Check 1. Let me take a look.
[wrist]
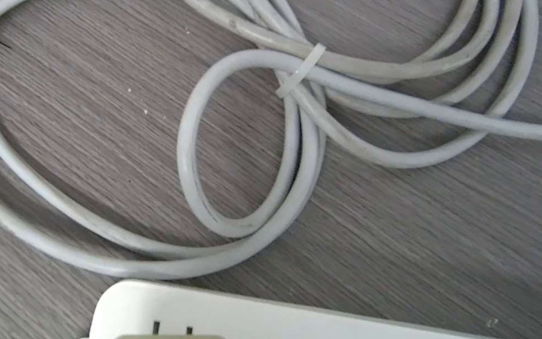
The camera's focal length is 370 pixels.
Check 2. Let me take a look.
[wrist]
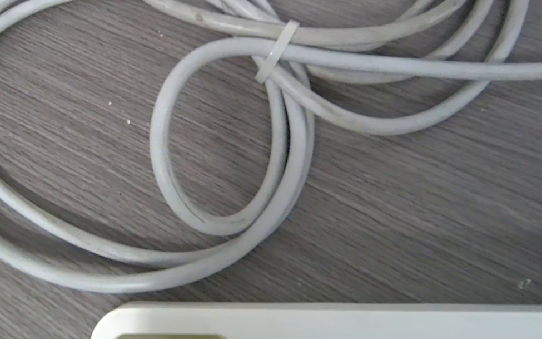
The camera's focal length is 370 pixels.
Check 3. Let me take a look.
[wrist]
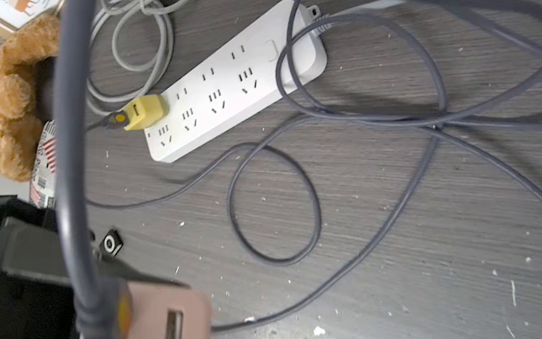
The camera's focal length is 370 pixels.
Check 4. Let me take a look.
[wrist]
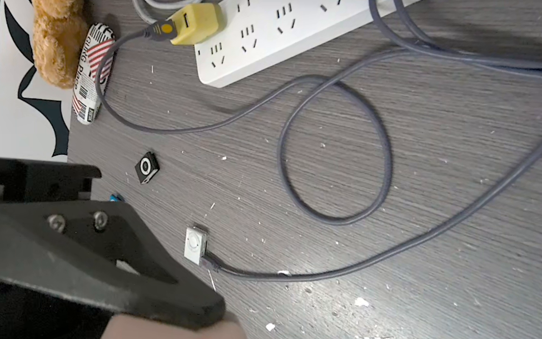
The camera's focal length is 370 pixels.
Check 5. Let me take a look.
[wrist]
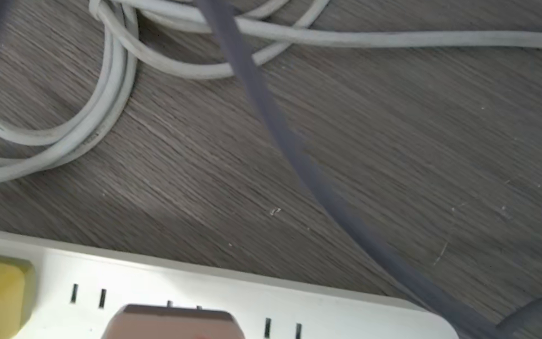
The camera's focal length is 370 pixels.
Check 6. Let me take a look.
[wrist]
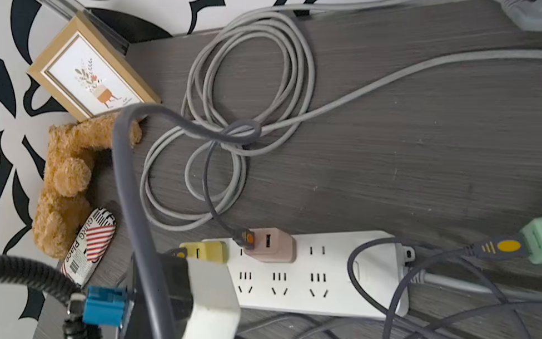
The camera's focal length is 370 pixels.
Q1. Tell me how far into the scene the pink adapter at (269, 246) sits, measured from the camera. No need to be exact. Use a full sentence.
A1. From where the picture was taken, the pink adapter at (269, 246) is about 39 cm away.

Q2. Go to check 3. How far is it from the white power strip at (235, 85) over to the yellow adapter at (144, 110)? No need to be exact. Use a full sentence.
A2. The yellow adapter at (144, 110) lies at a distance from the white power strip at (235, 85) of about 10 cm.

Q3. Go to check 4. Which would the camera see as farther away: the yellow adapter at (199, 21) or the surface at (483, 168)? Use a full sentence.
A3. Of the pair the yellow adapter at (199, 21) and the surface at (483, 168), the one farther out is the yellow adapter at (199, 21).

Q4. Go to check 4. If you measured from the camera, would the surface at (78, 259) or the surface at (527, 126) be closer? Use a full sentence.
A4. Of the surface at (78, 259) and the surface at (527, 126), the camera is closer to the surface at (78, 259).

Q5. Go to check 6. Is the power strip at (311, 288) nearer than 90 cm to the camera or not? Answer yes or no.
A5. Yes.

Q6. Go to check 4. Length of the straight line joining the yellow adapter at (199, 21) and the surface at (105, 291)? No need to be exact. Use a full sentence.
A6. Going straight from the yellow adapter at (199, 21) to the surface at (105, 291) covers 30 cm.

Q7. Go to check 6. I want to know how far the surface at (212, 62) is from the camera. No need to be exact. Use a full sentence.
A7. The photo places the surface at (212, 62) at a depth of 57 cm.

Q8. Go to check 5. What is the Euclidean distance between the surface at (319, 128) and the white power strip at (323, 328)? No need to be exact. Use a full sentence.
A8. Going straight from the surface at (319, 128) to the white power strip at (323, 328) covers 9 cm.

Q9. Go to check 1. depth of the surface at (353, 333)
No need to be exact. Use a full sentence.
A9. The camera is separated from the surface at (353, 333) by 15 cm.

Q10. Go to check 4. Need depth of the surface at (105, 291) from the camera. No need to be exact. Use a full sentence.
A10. Judging by eye, the surface at (105, 291) is 10 cm from the camera.

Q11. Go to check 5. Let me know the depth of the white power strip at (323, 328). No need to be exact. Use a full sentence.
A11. From where the picture was taken, the white power strip at (323, 328) is about 17 cm away.

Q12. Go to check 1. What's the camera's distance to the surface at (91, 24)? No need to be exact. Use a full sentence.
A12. The camera sees the surface at (91, 24) at a depth of 19 cm.

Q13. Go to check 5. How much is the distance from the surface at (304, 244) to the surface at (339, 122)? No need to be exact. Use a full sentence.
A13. Between the surface at (304, 244) and the surface at (339, 122), the distance is 6 cm.

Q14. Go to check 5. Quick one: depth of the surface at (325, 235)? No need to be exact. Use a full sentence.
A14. In camera coordinates, the surface at (325, 235) has a depth of 20 cm.

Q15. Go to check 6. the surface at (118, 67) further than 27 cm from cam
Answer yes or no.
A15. Yes.

